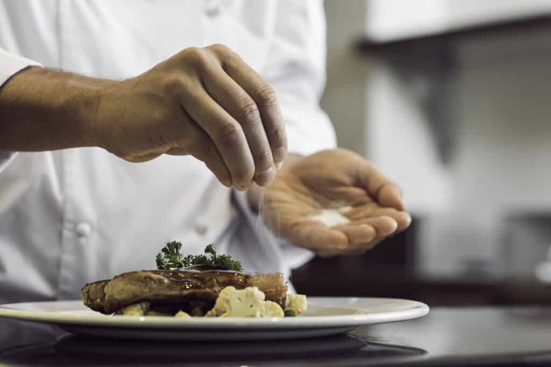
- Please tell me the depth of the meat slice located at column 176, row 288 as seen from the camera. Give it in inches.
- 27.8 in.
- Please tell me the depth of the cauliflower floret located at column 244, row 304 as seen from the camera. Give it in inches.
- 27.2 in.
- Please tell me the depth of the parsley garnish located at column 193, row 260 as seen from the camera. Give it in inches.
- 30.8 in.
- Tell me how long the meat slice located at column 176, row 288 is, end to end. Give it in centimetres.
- 13.2 cm.
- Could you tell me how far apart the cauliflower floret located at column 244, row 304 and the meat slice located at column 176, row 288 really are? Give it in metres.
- 0.049 m.
